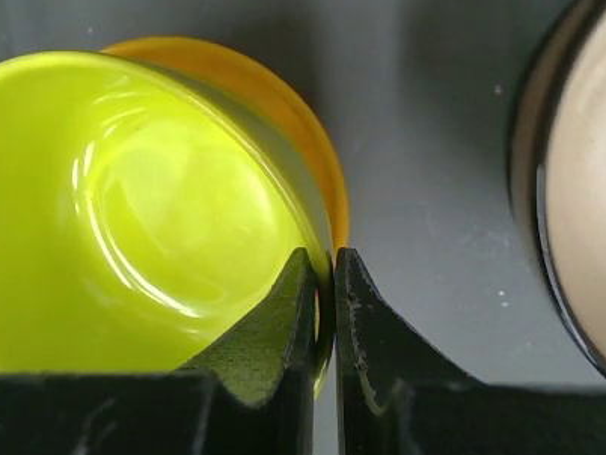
From the lens, the orange bowl at (306, 124) is about 20.8 cm away.
The depth of point (207, 265) is 19.3 cm.
Between point (463, 97) and point (33, 312), the distance is 16.6 cm.
